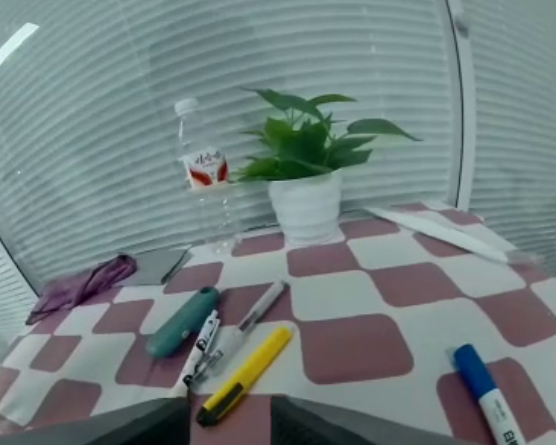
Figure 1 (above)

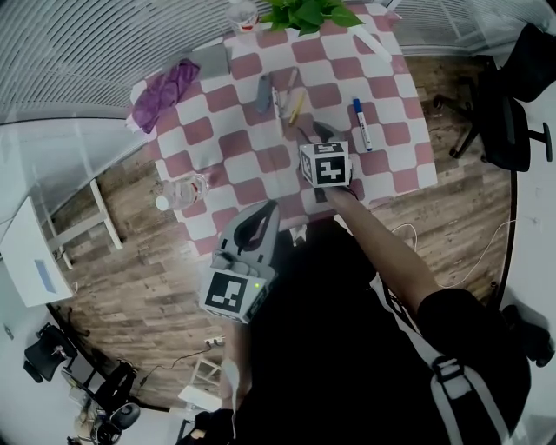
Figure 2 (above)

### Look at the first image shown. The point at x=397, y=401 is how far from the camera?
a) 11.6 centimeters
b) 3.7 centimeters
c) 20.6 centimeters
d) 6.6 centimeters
a)

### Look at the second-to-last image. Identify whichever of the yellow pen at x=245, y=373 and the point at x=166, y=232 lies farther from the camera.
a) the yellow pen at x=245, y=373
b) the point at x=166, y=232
b)

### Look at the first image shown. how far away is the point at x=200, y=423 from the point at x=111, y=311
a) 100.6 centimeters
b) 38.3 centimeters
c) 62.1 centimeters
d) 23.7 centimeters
d)

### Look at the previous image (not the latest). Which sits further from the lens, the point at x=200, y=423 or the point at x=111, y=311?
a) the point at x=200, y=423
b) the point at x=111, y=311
b)

